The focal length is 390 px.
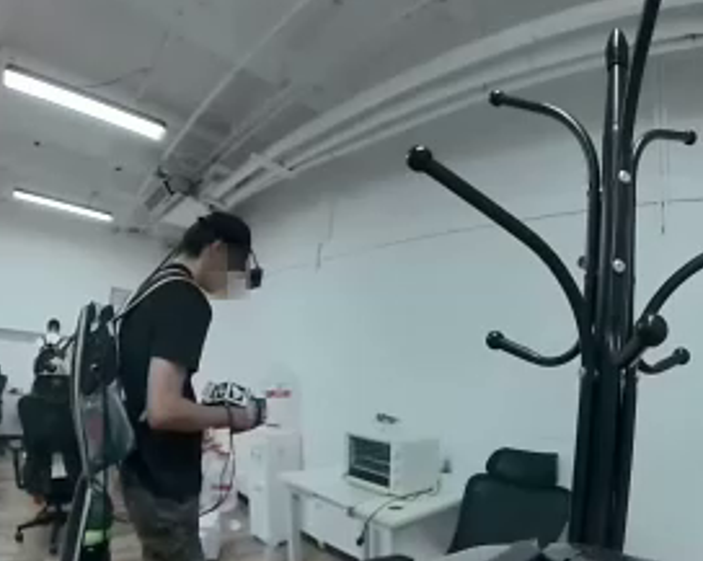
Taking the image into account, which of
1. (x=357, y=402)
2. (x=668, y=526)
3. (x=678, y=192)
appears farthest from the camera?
(x=357, y=402)

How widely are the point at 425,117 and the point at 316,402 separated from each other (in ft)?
6.36

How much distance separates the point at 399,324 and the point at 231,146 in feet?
8.28

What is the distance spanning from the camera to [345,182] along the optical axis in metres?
3.20

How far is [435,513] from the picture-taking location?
4.828ft

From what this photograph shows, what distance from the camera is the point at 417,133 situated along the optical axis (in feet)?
8.77

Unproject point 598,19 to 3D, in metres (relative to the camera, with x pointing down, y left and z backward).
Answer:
(-1.069, -0.810, -1.198)

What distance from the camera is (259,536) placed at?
8.858ft

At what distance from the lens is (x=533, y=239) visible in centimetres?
31.2

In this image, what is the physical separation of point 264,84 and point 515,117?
85.19 inches

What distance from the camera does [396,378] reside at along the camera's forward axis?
2.22 metres

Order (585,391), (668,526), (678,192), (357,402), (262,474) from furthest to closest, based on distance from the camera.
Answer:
(262,474) > (357,402) > (678,192) > (668,526) > (585,391)

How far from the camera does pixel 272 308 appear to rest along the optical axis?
11.710 ft

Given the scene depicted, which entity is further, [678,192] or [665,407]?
[678,192]

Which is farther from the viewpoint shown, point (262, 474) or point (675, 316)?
point (262, 474)

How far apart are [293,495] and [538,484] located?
1226 millimetres

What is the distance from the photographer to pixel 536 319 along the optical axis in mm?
1620

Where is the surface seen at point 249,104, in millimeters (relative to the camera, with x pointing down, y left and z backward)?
(-1497, 950, -3619)

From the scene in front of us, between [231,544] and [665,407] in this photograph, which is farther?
[231,544]

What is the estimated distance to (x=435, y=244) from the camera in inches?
88.58

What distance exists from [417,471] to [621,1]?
2136 mm

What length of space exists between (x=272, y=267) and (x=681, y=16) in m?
3.40

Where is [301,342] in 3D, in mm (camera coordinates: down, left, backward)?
(453, 384, -3104)
